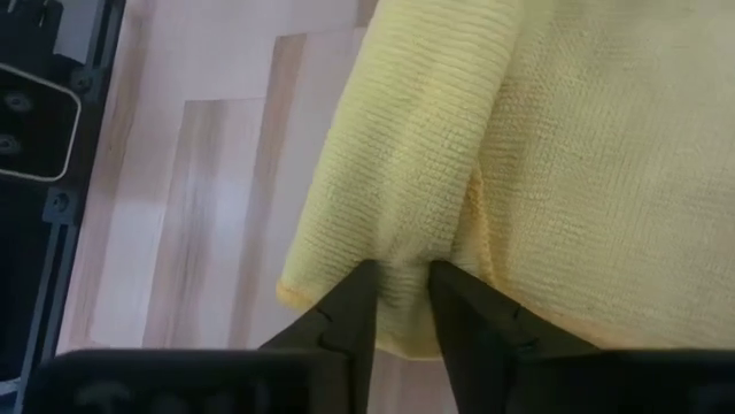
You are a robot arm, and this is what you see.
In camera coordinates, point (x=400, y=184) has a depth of 4.0 in.
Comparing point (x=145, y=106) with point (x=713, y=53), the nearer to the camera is point (x=713, y=53).
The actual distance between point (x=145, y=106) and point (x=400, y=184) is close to 5.5 in.
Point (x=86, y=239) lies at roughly 6.9 in from the camera.
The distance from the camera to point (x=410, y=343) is 4.2 in.
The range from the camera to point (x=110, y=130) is 7.1 in.
